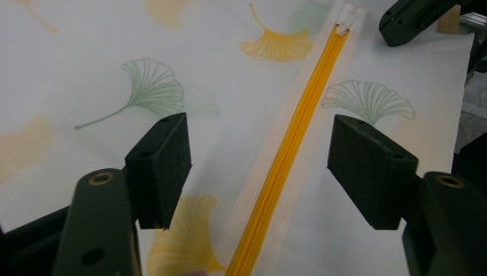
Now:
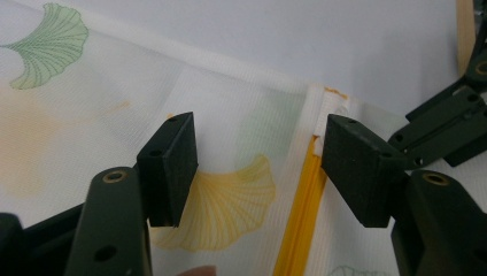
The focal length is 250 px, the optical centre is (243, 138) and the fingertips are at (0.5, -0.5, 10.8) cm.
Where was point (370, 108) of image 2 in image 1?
[372, 15]
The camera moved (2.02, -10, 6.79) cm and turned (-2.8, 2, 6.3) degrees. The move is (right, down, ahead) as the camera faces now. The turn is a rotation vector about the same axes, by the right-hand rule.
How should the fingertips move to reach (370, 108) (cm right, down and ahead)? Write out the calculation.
Same point in image 1: (372, 15)
Lens distortion: small
Corrected for the turn = (372, 15) rotated by (2.8, -2, -6.3) degrees = (349, -12)
Shift in y = -12 − 108 = -120 px
Pixels from centre = -12 − 138 = -150 px
Depth = (focal length × move down − pixels from centre × move ahead) ÷ shift = (250 × (-10) − (-150) × 6.79) ÷ (-120) = (-2500 − (-1018.5)) ÷ (-120) = -1481.5 ÷ (-120) = 12.3 cm
Right of the camera = (x − centre x) × depth ÷ focal length = (370 − 243) × 12.3 ÷ 250 = 6.2 cm
Down from the camera = (y − centre y) × depth ÷ focal length = (108 − 138) × 12.3 ÷ 250 = -1.5 cm
Offset = (right, down, depth) − fingertips = (6.2, -1.5, 12.3) − (0.5, -0.5, 10.8) = (5.7, -1.0, 1.5) cm
Is that point where the fingertips would close? no
